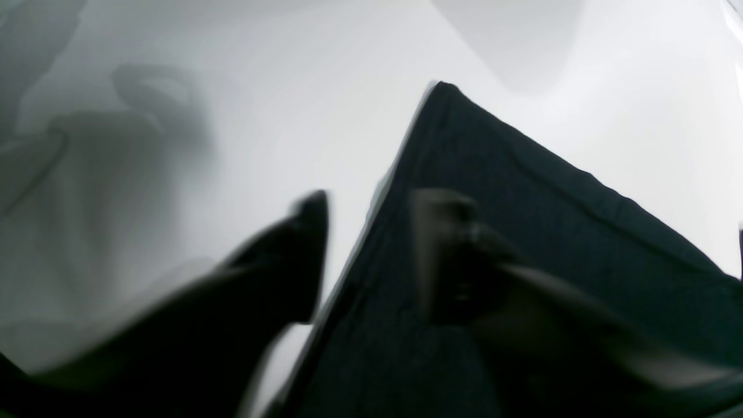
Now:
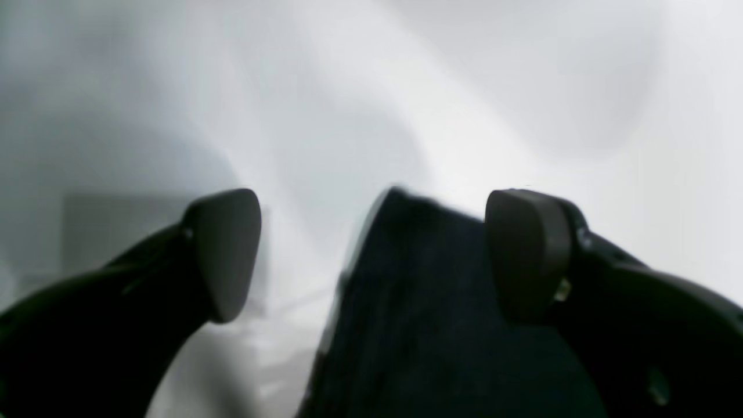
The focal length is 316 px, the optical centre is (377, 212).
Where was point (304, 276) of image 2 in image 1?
[402, 103]
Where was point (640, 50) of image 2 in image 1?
[571, 43]
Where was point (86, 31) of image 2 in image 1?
out of view
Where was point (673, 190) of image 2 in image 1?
[591, 106]
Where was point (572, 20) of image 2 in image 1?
[537, 24]
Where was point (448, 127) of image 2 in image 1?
[477, 55]
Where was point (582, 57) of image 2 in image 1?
[542, 40]
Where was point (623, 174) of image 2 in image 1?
[564, 93]
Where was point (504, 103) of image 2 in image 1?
[505, 51]
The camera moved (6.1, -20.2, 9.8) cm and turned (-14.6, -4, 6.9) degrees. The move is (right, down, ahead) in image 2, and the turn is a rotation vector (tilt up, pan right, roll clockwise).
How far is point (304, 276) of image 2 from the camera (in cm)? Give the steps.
Same point in image 1: (402, 103)
Lens distortion: small
Corrected for the turn = (402, 103) rotated by (14.6, 4, -6.9) degrees = (409, -3)
Shift in y = -3 - 276 = -279 px
Pixels from centre = -3 - 212 = -215 px
Depth = (focal length · move down - pixels from centre · move ahead) / shift = (316 · (-20.2) - (-215) · 9.8) / (-279) = (-6383.2 - (-2107)) / (-279) = -4276.2 / (-279) = 15.3 cm
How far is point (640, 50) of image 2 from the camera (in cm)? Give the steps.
Same point in image 1: (571, 43)
Lens distortion: small
Corrected for the turn = (571, 43) rotated by (14.6, 4, -6.9) degrees = (617, -126)
Shift in y = -126 - 50 = -176 px
Pixels from centre = -126 - 212 = -338 px
Depth = (focal length · move down - pixels from centre · move ahead) / shift = (316 · (-20.2) - (-338) · 9.8) / (-176) = (-6383.2 - (-3312.4)) / (-176) = -3070.8 / (-176) = 17.4 cm
